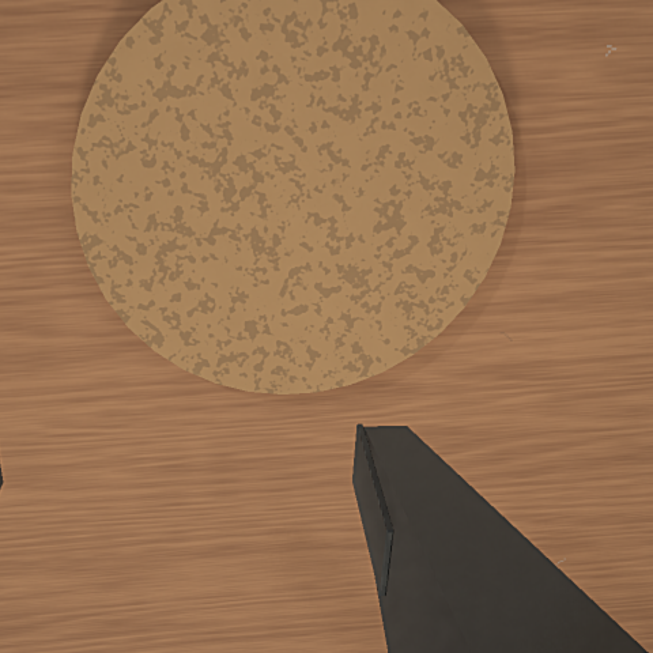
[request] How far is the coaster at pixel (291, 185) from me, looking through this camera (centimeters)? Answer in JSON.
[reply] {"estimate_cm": 15.5}
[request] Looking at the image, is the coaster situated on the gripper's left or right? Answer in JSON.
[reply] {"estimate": "right"}
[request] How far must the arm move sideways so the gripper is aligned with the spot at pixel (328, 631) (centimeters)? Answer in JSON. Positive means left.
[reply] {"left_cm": -3.6}
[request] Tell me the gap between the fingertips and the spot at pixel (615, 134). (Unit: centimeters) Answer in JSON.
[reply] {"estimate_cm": 11.7}
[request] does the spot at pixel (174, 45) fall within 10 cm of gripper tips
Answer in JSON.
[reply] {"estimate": true}
